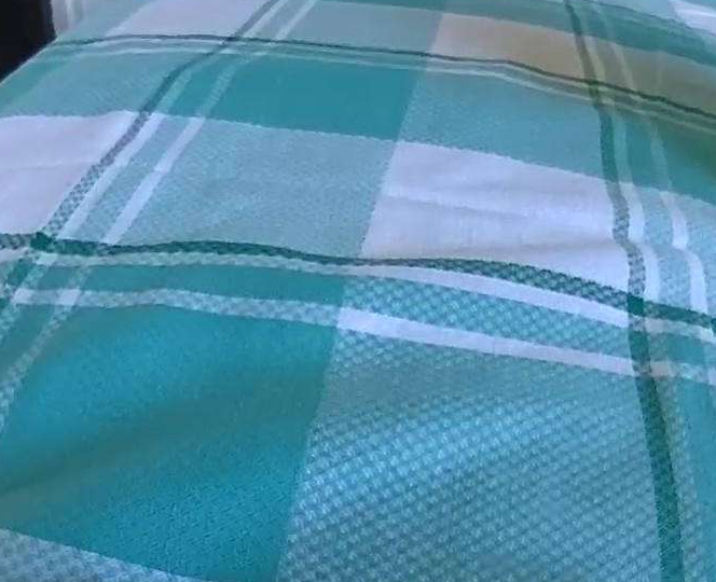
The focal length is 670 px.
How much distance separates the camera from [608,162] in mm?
240

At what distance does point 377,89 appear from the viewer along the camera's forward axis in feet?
0.89

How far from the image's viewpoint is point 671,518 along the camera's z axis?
0.13m

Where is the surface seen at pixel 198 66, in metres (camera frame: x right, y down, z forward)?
(-0.072, -0.104, 0.287)

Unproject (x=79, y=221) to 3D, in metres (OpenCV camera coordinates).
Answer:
(-0.087, -0.025, 0.197)

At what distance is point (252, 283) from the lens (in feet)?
0.57

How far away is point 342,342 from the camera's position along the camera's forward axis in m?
0.16

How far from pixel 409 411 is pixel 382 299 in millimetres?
38

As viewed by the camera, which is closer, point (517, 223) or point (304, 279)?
point (304, 279)

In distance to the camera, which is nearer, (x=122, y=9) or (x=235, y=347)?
(x=235, y=347)

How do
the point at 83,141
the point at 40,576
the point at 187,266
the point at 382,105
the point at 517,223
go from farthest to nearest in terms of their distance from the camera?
1. the point at 382,105
2. the point at 83,141
3. the point at 517,223
4. the point at 187,266
5. the point at 40,576

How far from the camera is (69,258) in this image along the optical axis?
0.601 feet

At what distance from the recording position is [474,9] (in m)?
0.37

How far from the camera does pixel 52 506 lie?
0.12 m

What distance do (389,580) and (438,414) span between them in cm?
4.1

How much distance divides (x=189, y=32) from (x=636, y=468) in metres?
0.30

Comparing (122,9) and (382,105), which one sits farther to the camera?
(122,9)

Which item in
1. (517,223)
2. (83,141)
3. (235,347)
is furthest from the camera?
(83,141)

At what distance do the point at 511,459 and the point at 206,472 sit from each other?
6.6cm

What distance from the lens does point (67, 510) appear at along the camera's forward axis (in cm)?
12.3

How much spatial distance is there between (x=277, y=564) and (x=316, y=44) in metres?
0.26

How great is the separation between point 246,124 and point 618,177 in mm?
138

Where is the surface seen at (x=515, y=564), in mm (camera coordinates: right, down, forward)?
(31, 53, 119)
